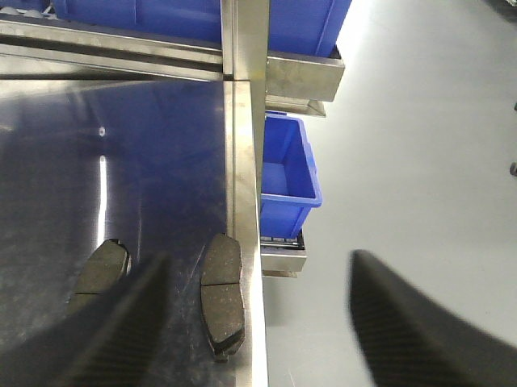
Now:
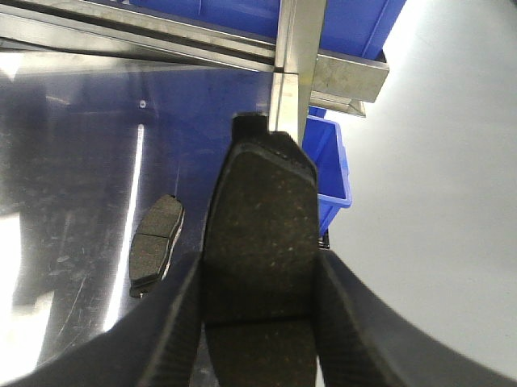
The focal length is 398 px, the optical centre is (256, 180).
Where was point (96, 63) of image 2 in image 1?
[26, 87]
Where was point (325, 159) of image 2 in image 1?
[291, 157]
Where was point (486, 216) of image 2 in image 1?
[456, 196]
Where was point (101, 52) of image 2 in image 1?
[29, 76]
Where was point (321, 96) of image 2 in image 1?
[278, 99]
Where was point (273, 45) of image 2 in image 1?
[219, 51]
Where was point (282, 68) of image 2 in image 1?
[231, 76]
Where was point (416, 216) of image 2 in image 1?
[388, 203]
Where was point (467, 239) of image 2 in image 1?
[439, 221]
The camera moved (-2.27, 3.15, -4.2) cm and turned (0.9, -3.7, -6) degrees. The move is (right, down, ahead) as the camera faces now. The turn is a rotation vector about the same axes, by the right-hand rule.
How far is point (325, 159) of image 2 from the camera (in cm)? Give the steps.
Same point in image 1: (291, 157)
Lens distortion: small
With the camera's turn undone = (291, 157) rotated by (-0.9, 3.7, 6) degrees = (319, 168)
Shift in y = 168 - 159 = 9 px, too small to triangulate
Depth by eye ~ 127.7 cm
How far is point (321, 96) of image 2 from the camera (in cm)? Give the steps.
Same point in image 1: (278, 99)
Lens distortion: small
With the camera's turn undone = (278, 99) rotated by (-0.9, 3.7, 6) degrees = (312, 109)
Shift in y = 109 - 96 = 13 px
Pixels from centre = 109 - 180 = -71 px
Depth = (focal length * move down - pixels from centre * move ahead) / shift = (398 * 3.15 - (-71) * (-4.2)) / 13 = (1253.7 - 298.2) / 13 = 955.5 / 13 = 73.5 cm
